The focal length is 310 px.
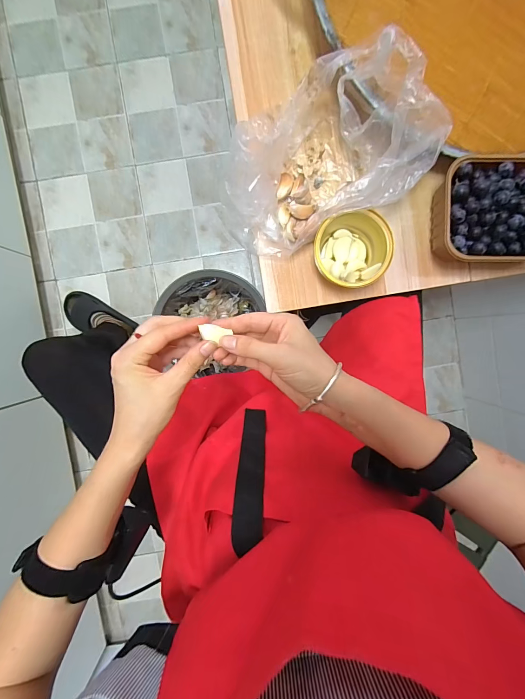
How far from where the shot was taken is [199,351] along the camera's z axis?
26.8 centimetres

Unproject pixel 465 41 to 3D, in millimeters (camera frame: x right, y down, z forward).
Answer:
(242, -368, 374)

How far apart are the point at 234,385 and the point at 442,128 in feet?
1.62

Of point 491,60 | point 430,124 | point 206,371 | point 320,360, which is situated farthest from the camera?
point 206,371

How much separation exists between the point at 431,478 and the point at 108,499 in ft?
0.90

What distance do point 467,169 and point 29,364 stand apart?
0.67 m

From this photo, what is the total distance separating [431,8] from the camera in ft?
1.21

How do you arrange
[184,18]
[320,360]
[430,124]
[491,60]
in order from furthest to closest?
[184,18] → [491,60] → [430,124] → [320,360]

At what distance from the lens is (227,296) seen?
78.7 centimetres

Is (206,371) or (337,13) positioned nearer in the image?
(337,13)

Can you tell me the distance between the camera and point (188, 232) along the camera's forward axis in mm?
955

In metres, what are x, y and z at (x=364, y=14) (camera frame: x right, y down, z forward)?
(0.118, -0.389, 0.363)

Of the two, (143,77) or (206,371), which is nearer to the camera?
(206,371)

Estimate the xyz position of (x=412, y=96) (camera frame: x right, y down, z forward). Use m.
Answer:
(0.154, -0.260, 0.321)

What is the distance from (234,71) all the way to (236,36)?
0.05 meters

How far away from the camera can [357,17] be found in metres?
0.36

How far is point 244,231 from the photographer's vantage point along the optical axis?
0.41 metres

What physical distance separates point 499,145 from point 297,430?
1.457 ft

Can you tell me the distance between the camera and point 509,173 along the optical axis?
38.6cm

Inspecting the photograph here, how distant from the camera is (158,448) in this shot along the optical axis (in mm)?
465

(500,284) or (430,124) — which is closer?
(430,124)

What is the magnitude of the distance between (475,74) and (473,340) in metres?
0.68

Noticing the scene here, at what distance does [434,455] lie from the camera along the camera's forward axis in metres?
0.26
